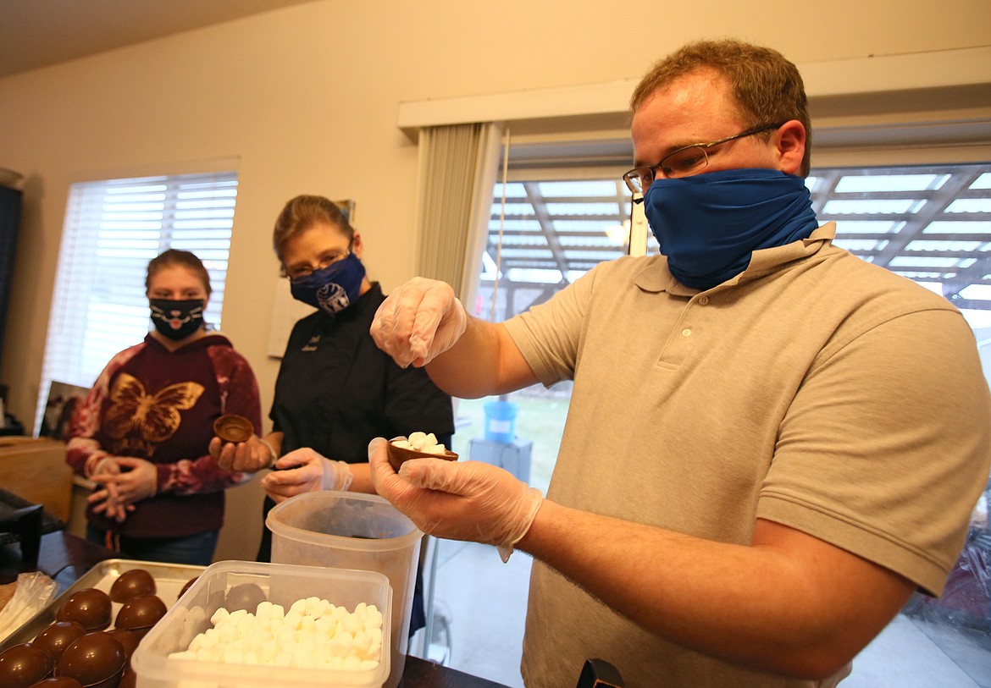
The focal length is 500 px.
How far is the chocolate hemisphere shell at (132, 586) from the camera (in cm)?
102.3
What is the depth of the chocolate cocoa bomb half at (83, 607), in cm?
92.0
